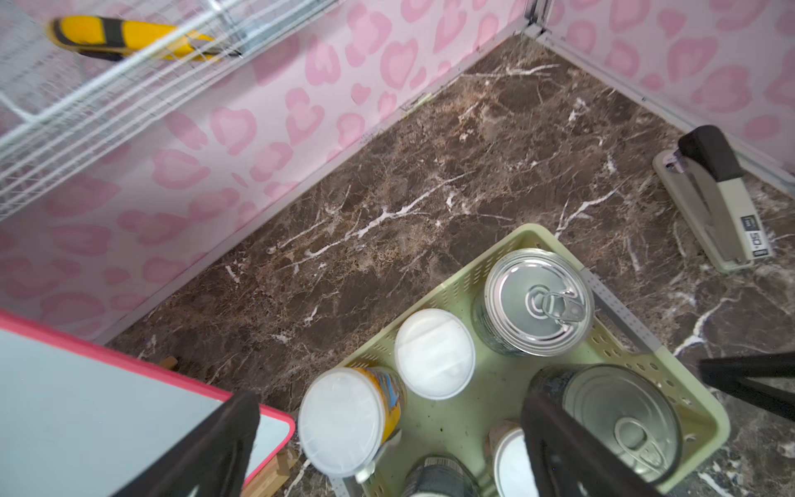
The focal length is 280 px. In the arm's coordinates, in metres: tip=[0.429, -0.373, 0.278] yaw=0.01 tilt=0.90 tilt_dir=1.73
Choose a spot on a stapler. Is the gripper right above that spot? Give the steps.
Stapler: pixel (699, 171)
Where the gripper would land: (423, 391)
Gap right in the picture ~ 0.317 m
Gap up in the picture ~ 0.207 m
Picture right, in the arm's axes = (cos(yaw), sin(yaw)) = (cos(0.01), sin(0.01)) = (1.000, 0.010)
Picture up, in the arm's axes = (-sin(yaw), cos(yaw)) = (-0.010, 1.000)
Move = gap right * picture right + gap up * picture up = 0.317 * (1.000, 0.010) + 0.207 * (-0.010, 1.000) = (0.315, 0.210) m
New position = tip + move = (0.429, -0.373) + (0.315, 0.210) = (0.744, -0.163) m
Distance to move = sqrt(0.315**2 + 0.210**2) = 0.379 m
Lined up (within 0.02 m)? 0.379 >= 0.02, so no
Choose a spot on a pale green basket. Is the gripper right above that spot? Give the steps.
Pale green basket: pixel (448, 425)
Where the gripper would land: (423, 391)
Gap right in the picture ~ 0.017 m
Gap up in the picture ~ -0.036 m
Picture right, in the arm's axes = (cos(yaw), sin(yaw)) = (cos(0.01), sin(0.01)) = (1.000, 0.010)
Picture up, in the arm's axes = (-sin(yaw), cos(yaw)) = (-0.010, 1.000)
Move = gap right * picture right + gap up * picture up = 0.017 * (1.000, 0.010) + (-0.036) * (-0.010, 1.000) = (0.017, -0.036) m
New position = tip + move = (0.429, -0.373) + (0.017, -0.036) = (0.446, -0.409) m
Distance to move = sqrt(0.017**2 + (-0.036)**2) = 0.040 m
Lined up (within 0.02 m)? 0.040 >= 0.02, so no
